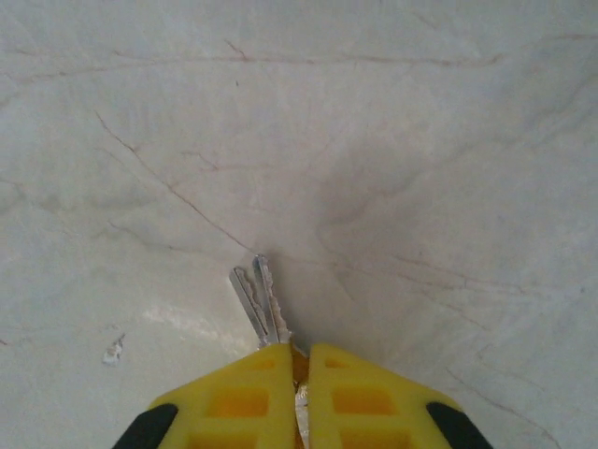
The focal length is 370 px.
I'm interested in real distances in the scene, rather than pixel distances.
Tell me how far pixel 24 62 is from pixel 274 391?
0.374 feet

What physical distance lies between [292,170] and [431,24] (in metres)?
0.048

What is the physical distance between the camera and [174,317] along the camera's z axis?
0.105m

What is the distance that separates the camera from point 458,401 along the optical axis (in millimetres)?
94

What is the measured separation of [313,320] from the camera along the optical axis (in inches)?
3.86

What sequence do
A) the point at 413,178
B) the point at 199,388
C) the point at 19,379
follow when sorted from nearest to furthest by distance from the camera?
the point at 199,388, the point at 413,178, the point at 19,379

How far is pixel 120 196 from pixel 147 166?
0.012 meters

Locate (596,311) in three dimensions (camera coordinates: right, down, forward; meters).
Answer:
(0.072, 0.020, 0.086)

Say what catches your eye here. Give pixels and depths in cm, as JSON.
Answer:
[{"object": "table", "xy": [420, 140], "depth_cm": 8.9}, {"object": "key", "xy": [262, 304], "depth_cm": 9.9}]

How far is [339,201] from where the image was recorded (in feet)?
0.308

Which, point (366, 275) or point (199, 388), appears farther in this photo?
point (366, 275)

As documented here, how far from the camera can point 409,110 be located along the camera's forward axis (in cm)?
8.9

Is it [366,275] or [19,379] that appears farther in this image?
[19,379]

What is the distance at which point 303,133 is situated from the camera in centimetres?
9.4

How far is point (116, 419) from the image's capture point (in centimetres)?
11.1

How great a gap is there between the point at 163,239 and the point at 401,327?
0.225 ft

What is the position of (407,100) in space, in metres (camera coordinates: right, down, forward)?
(0.028, -0.030, 0.089)

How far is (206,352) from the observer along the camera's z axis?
0.341ft
